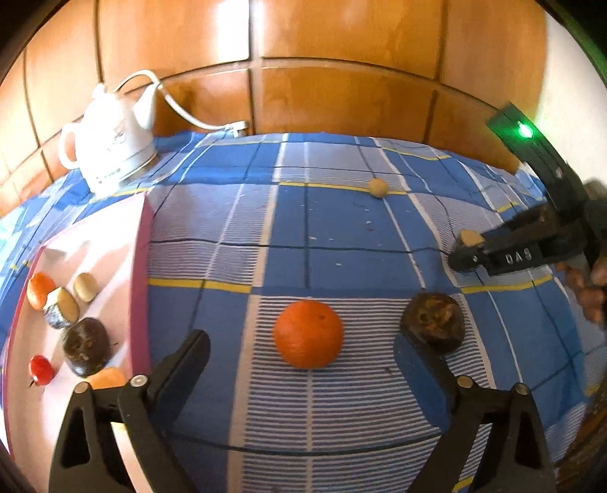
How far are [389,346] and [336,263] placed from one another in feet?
0.26

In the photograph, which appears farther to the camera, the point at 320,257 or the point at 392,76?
the point at 392,76

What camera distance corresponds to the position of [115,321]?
0.439 feet

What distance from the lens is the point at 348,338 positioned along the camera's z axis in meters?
0.14

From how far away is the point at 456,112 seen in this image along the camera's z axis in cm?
36.4

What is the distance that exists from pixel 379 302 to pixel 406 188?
0.639 ft

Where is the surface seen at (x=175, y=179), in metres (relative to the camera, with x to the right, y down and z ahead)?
(-0.175, -0.118, 0.275)

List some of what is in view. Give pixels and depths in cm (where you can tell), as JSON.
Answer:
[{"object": "wooden wall", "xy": [342, 76], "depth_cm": 34.2}, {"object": "orange", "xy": [308, 335], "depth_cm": 11.2}, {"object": "cloth", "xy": [378, 188], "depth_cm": 25.3}, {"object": "pink tray", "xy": [139, 266], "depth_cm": 14.6}, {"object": "dark brown fruit", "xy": [433, 322], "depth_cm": 12.5}, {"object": "white kettle", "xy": [110, 146]}]

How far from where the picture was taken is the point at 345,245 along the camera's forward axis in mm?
203

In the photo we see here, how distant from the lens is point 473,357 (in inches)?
5.01

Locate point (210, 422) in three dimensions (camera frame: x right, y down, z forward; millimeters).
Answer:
(-51, 87, 100)

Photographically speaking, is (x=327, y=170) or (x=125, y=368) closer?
(x=125, y=368)

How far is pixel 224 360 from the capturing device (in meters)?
0.13

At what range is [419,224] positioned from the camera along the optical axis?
9.10 inches

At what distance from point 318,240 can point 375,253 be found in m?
0.05

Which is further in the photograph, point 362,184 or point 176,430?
point 362,184

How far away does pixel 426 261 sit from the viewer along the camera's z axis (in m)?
0.19

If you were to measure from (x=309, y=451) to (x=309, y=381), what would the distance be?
0.137ft
